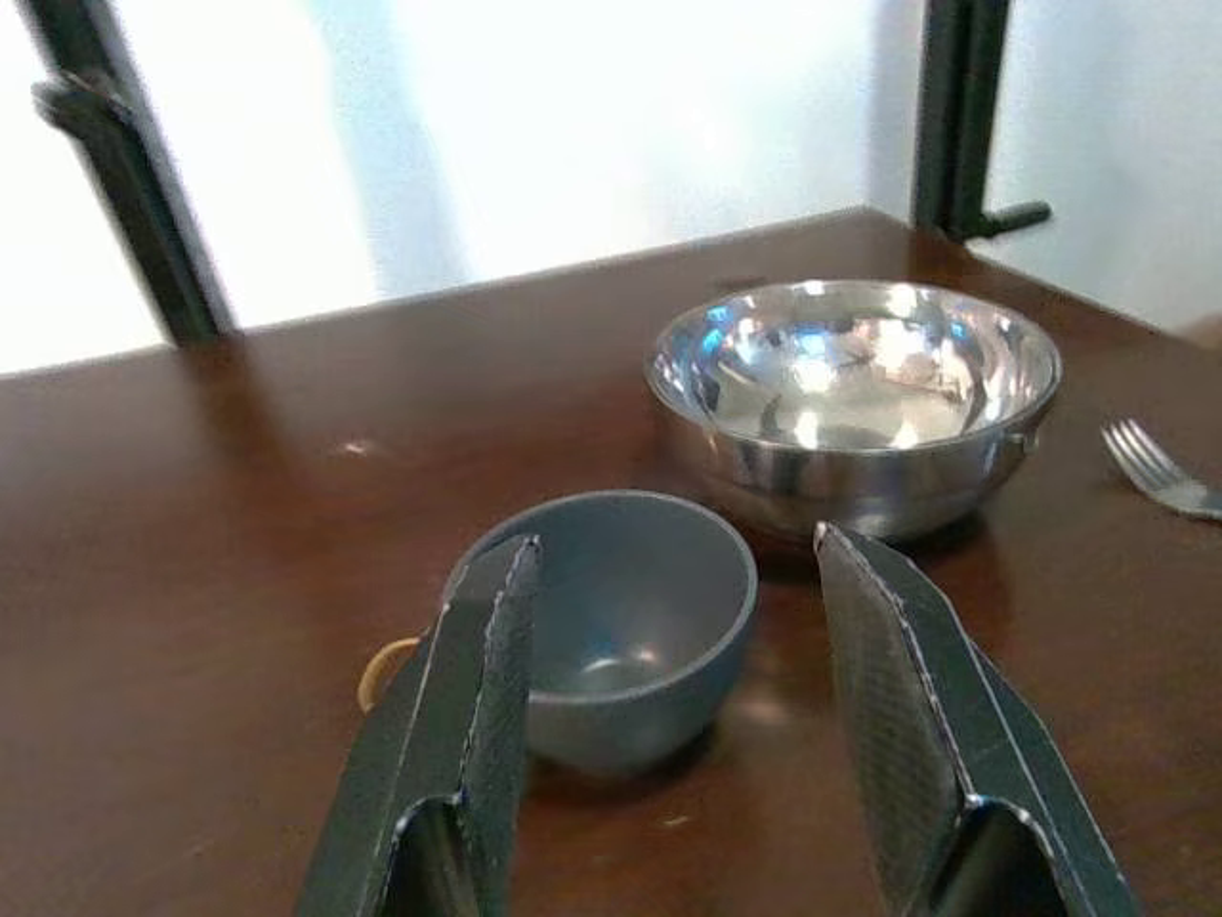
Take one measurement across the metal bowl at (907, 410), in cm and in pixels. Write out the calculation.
Physical size: about 14.2 cm
Opposite edges: (664, 406), (1042, 413)
Size in pixels = sqrt((1042 - 664)^2 + (413 - 406)^2) = 378 px
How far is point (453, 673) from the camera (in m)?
0.08
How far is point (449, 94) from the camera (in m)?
0.88
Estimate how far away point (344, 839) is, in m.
0.07
